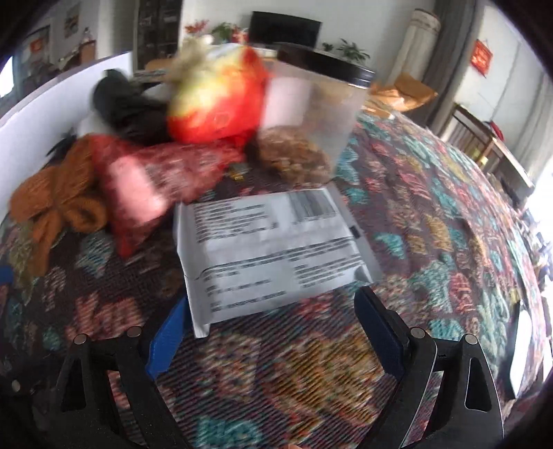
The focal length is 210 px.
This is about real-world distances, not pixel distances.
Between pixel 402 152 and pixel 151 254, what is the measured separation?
0.42 m

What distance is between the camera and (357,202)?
21.4 centimetres

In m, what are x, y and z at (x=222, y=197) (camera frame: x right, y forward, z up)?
(-0.045, 0.185, 0.028)

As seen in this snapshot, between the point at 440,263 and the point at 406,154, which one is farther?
the point at 406,154

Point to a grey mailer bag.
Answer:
(269, 248)

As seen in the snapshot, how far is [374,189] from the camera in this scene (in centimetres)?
23.6

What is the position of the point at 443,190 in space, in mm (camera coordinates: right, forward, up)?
(303, 288, 68)

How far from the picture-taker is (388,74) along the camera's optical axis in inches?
77.85

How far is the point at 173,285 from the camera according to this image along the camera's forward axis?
0.13 meters

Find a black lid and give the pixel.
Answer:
(325,64)

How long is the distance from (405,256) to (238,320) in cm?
16.5

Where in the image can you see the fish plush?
(217, 104)

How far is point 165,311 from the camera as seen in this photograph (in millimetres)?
81

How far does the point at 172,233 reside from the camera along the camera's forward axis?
0.509 feet

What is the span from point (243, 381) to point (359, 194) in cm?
21.1

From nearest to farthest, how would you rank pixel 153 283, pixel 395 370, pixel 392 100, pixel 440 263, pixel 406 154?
pixel 395 370 → pixel 153 283 → pixel 440 263 → pixel 406 154 → pixel 392 100

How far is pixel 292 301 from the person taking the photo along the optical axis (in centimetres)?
13.6

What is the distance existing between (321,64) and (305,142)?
0.07 meters

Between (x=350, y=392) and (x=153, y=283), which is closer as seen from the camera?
(x=350, y=392)

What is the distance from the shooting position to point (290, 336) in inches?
4.91
